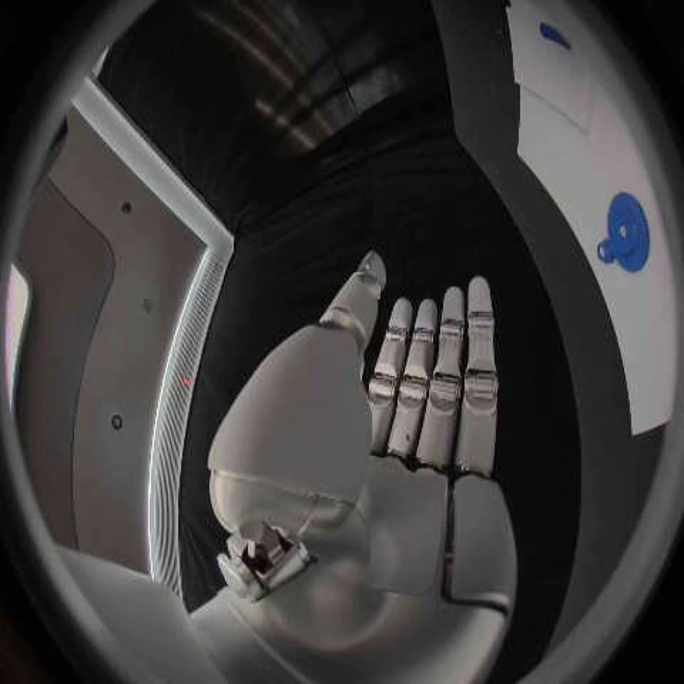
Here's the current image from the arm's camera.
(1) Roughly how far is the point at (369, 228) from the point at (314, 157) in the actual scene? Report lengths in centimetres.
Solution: ~77.5 cm
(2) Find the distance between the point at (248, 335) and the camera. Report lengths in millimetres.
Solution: ~1016 mm
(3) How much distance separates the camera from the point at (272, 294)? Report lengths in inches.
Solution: ~39.1 in
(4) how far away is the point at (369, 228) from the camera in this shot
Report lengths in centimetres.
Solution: ~75.8 cm
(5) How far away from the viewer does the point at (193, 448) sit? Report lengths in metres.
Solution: ~1.081 m
